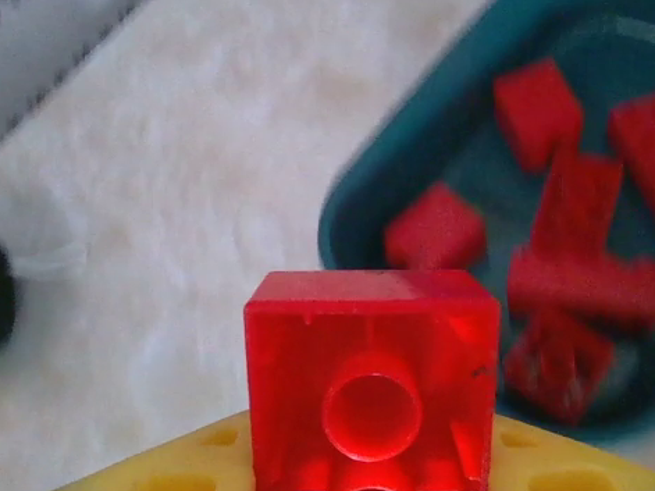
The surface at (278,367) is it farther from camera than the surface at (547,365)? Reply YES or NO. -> NO
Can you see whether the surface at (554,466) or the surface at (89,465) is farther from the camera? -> The surface at (89,465).
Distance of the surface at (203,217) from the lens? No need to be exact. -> About 353 mm.
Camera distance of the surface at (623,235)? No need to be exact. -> The surface at (623,235) sits about 261 mm away.
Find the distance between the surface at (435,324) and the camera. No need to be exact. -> I'd say 64 mm.
